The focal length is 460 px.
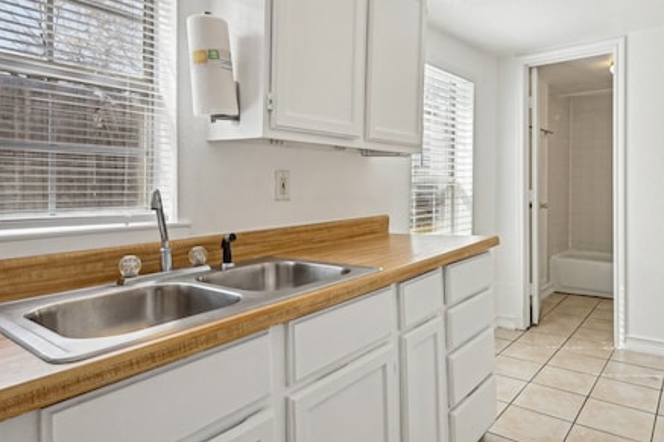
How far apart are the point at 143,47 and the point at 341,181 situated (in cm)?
105

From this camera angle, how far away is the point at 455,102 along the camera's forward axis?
325 cm

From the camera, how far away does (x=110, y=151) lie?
157 cm

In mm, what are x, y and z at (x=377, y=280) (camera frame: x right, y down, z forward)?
(143, 175, 1404)

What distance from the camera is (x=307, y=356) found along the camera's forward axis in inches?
47.7

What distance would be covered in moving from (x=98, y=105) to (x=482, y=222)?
2.79m

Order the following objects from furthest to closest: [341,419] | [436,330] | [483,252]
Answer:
[483,252], [436,330], [341,419]

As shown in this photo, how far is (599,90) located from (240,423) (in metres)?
5.07

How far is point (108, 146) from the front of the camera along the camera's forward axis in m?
1.57

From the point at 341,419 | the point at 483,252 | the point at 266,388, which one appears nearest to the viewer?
the point at 266,388

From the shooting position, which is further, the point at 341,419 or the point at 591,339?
the point at 591,339

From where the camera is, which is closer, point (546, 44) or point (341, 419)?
point (341, 419)

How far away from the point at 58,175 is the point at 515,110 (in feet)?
10.3

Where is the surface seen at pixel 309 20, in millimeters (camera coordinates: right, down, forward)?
(-79, -739, 1674)

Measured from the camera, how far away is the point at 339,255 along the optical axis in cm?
182

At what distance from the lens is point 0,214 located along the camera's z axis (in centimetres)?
137

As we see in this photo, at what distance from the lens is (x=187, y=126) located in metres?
1.70

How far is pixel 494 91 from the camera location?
3.58m

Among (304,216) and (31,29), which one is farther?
(304,216)

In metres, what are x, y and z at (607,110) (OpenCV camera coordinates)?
(3.04, -1.22, 4.78)

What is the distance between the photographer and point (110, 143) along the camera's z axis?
5.18 ft

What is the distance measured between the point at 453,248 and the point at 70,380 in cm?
140

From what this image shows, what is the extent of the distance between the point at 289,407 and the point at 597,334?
3.15 metres
